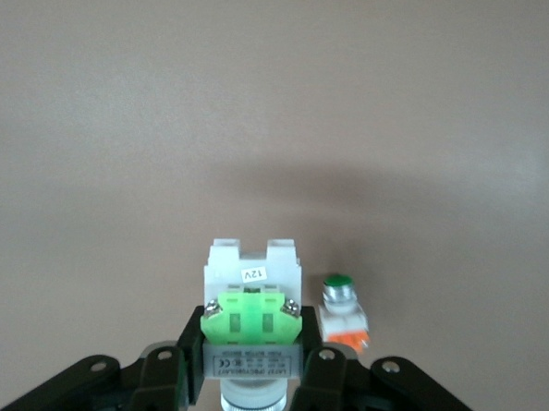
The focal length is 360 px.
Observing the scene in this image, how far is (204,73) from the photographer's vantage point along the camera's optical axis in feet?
1.00

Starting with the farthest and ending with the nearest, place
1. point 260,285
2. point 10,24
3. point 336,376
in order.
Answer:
point 10,24 → point 260,285 → point 336,376

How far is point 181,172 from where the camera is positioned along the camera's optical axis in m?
0.32

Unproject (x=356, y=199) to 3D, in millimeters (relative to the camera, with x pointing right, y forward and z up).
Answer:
(73, 321, 6)

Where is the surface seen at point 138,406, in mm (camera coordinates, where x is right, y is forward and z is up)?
(-33, 86, -48)

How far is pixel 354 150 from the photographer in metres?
0.32

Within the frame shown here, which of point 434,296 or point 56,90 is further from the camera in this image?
point 434,296

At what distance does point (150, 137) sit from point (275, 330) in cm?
23.3

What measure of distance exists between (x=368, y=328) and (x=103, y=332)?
0.25m

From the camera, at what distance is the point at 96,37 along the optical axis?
299 millimetres

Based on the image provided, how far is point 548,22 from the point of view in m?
0.30

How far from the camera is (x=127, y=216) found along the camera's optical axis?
0.32 metres

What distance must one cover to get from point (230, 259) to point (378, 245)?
214mm

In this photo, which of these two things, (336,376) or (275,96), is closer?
(336,376)

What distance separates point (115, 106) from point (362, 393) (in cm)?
29.6

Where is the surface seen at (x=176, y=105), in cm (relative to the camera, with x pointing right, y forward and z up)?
(-8.5, 30.9, 8.6)

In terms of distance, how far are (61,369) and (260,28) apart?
14.33 inches

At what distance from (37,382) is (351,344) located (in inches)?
11.80

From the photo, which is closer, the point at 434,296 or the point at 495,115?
the point at 495,115

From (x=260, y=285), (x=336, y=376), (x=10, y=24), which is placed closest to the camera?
(x=336, y=376)

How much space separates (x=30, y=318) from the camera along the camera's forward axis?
1.092 ft

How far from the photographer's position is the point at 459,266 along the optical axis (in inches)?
13.00

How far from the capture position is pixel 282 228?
32.4 centimetres
